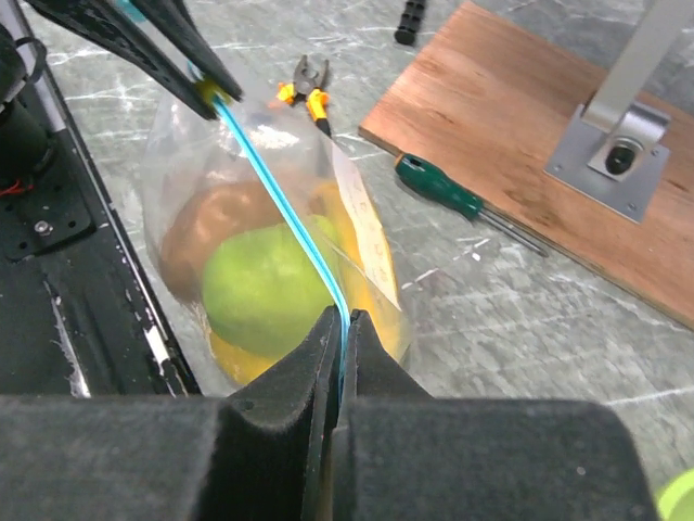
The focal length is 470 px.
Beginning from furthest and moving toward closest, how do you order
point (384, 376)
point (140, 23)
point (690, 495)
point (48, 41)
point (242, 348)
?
point (48, 41) → point (690, 495) → point (242, 348) → point (140, 23) → point (384, 376)

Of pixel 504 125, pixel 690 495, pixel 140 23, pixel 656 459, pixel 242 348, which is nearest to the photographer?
pixel 140 23

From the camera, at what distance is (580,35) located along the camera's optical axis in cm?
53.1

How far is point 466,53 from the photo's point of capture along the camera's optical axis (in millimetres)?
494

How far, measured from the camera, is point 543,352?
0.39m

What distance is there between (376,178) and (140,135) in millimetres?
228

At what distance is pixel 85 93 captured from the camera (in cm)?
46.8

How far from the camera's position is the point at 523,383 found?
0.37 m

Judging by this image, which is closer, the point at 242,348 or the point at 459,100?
the point at 242,348

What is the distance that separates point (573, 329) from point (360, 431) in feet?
1.35

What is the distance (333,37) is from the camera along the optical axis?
1.678ft

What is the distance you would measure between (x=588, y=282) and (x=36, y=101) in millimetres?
540

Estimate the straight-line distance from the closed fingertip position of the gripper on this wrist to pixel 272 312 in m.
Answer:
0.10

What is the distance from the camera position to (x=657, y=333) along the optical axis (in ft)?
1.29

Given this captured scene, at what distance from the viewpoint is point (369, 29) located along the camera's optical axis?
1.698 feet

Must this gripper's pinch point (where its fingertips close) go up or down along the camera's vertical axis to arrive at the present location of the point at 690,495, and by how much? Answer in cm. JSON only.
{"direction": "down", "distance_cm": 12.7}

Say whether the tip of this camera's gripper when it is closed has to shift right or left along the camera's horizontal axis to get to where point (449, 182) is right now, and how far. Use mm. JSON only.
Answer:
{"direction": "right", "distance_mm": 93}

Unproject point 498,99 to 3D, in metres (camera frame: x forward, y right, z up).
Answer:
(0.471, 0.154, 0.164)

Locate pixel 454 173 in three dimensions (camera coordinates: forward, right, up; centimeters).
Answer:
(43.5, 10.1, 8.1)

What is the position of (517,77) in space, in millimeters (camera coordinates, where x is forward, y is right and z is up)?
(484, 179, 191)

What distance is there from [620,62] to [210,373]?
0.40 metres

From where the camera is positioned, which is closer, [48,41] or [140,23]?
[140,23]

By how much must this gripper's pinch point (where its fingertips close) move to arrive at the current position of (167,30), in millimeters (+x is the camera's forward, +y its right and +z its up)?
(8, -60, 94)

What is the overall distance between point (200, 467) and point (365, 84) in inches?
19.60

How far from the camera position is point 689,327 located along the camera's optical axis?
39.6cm

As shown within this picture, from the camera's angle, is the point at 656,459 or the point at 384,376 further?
the point at 656,459

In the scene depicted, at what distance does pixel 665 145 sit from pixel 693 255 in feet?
0.40
